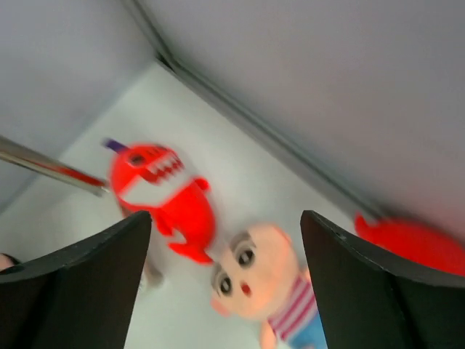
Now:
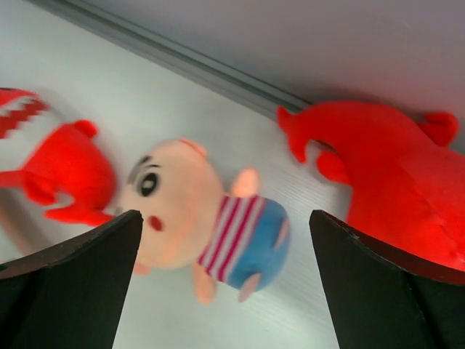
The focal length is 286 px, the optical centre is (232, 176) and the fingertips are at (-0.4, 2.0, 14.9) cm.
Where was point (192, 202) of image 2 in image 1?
[274, 281]
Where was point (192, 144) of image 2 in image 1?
[282, 232]
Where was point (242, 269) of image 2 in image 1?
[301, 339]
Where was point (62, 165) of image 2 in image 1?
[185, 211]
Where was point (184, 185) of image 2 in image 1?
[271, 266]
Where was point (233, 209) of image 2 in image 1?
[304, 290]
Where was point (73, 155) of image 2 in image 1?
[194, 206]
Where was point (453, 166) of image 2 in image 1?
out of view
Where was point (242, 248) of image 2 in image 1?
[305, 323]
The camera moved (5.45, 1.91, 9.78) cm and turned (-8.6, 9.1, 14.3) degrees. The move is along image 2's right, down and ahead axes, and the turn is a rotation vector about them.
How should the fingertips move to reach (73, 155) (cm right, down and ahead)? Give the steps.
In image 1: (194, 206)
Lens distortion: small
With the camera's turn undone = (194, 206) rotated by (8.6, -9.1, -14.3) degrees = (151, 178)
Parallax in x = 151 - 73 = 78 px
Pixels from centre = 151 - 232 = -81 px
Depth = (focal length * move right - pixels from centre * move ahead) / parallax = (286 * 5.45 - (-81) * 9.78) / 78 = (1558.7 - (-792.18)) / 78 = 2350.88 / 78 = 30.1 cm
Right of the camera ≈ -17.0 cm
Down from the camera ≈ -2.2 cm
From the fingertips = (right, down, depth) - fingertips = (-17.0, -2.2, 30.1) - (-0.4, 2.0, 14.9) = (-16.6, -4.2, 15.2) cm
Between the fingers? no
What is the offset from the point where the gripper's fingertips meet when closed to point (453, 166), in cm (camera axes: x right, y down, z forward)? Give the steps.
In image 1: out of view, so can't triangulate
Estimated depth ≈ 19.1 cm
Right of the camera ≈ 15.0 cm
Down from the camera ≈ -0.7 cm
From the fingertips = (right, down, depth) - fingertips = (15.0, -0.7, 19.1) - (-0.4, 2.0, 14.9) = (15.4, -2.7, 4.2) cm
Between the fingers? no
